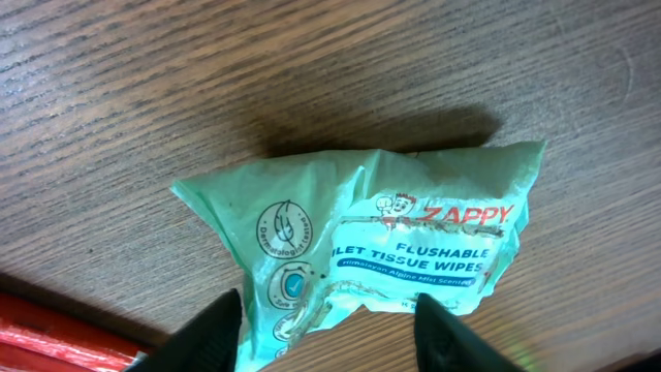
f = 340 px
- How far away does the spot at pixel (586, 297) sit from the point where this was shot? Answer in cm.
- 21.4 centimetres
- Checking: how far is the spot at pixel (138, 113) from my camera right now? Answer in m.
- 0.098 metres
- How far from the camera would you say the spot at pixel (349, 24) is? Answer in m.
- 0.098 metres
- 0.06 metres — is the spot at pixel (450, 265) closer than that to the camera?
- nope
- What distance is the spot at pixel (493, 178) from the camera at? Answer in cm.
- 10.6 centimetres
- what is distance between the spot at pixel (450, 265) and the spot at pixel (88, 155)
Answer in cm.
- 11.9 centimetres
